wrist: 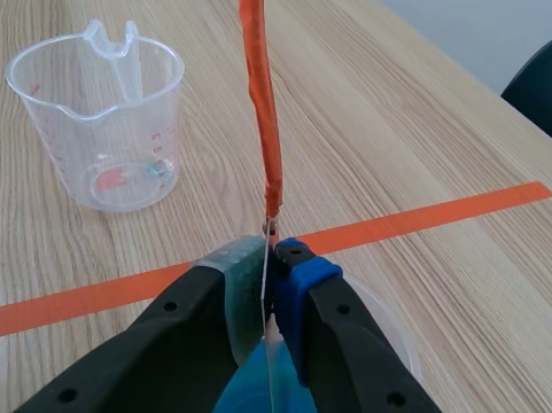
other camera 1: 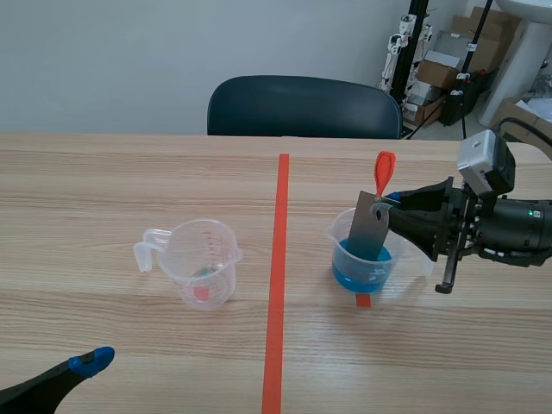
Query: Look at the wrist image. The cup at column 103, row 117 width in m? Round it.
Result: 0.09 m.
